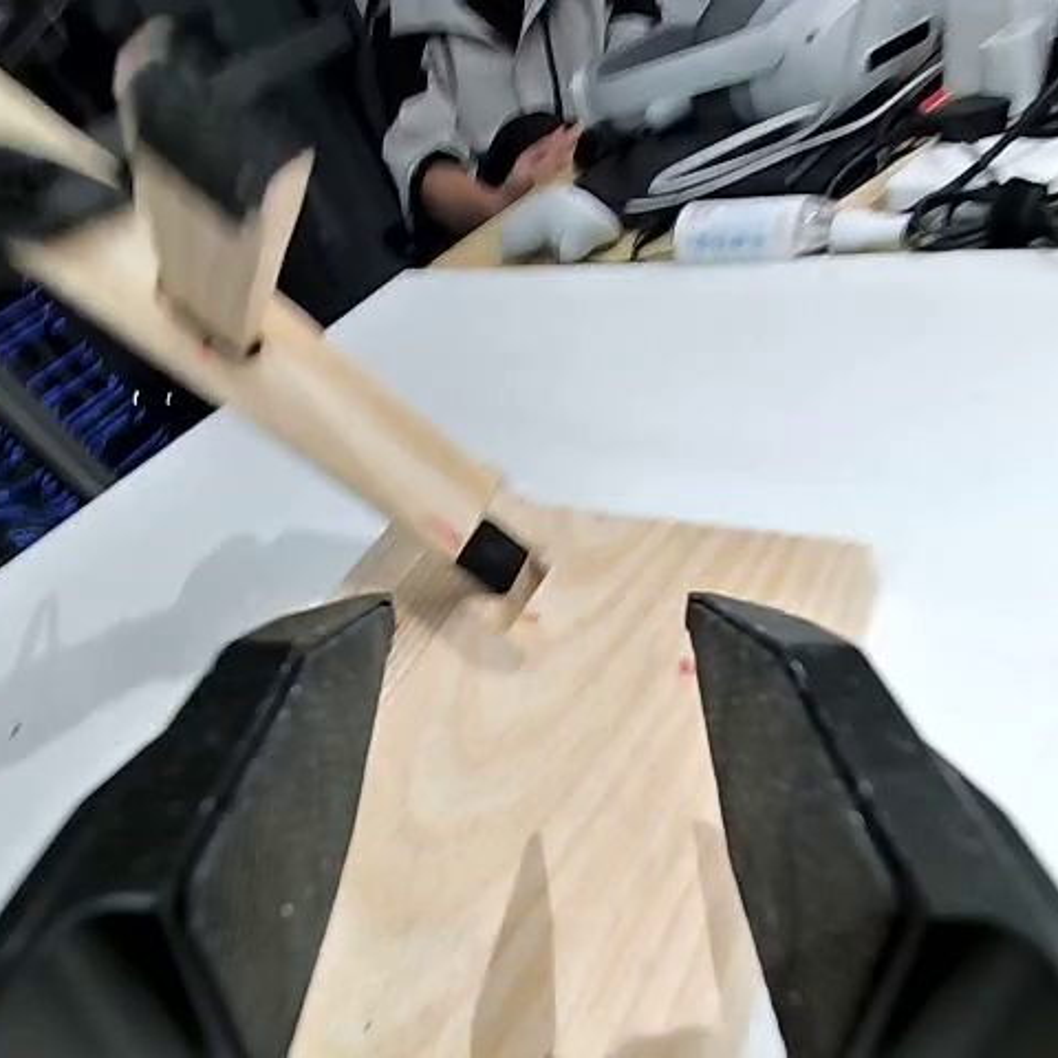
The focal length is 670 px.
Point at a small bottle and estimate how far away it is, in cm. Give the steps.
Pixel: (790, 225)
Opposite edges: (673, 234), (906, 220)
Apparent span = √((906 − 673)² + (234 − 220)²) = 233 px
Real span ≈ 13.7 cm
Depth = focal length × real span / apparent span = 670 × 13.7 / 233 = 39.4 cm
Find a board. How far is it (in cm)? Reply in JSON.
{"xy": [541, 898], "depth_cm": 17.4}
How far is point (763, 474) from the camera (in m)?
0.290
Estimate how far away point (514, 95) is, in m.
1.026
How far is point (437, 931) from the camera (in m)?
0.178
